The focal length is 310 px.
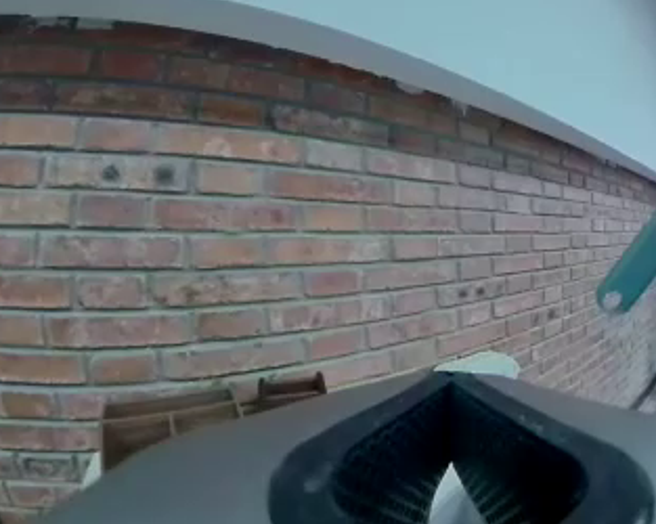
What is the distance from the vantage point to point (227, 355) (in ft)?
1.802

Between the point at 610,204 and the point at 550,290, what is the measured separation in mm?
603

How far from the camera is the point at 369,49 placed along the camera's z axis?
0.460 m

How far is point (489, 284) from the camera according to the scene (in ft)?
2.387

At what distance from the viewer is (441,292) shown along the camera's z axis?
0.678 m

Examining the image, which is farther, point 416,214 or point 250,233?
point 416,214

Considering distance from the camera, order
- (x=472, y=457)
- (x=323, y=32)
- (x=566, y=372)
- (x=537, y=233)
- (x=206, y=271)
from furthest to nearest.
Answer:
(x=566, y=372)
(x=537, y=233)
(x=206, y=271)
(x=323, y=32)
(x=472, y=457)

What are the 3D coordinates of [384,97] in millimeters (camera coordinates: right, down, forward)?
(101, -340, 597)

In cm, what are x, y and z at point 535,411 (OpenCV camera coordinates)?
(5.2, 4.3, 7.0)

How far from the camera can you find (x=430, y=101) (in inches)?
24.90

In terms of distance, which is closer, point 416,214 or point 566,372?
point 416,214

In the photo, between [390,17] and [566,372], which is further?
[566,372]

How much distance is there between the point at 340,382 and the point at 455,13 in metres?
0.773

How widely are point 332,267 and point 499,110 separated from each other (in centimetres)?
53.7

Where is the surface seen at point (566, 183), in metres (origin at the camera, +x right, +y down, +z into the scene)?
(0.784, -0.258, 0.825)

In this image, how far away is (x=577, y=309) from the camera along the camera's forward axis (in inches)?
34.97

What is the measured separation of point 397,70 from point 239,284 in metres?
0.469

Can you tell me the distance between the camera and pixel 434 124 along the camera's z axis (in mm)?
641

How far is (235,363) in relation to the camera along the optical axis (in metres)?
0.554

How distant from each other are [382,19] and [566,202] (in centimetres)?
84.6

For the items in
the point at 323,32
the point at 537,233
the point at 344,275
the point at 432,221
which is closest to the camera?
the point at 323,32

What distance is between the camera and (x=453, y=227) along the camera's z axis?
67.9cm

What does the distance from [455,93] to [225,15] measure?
46.3 centimetres
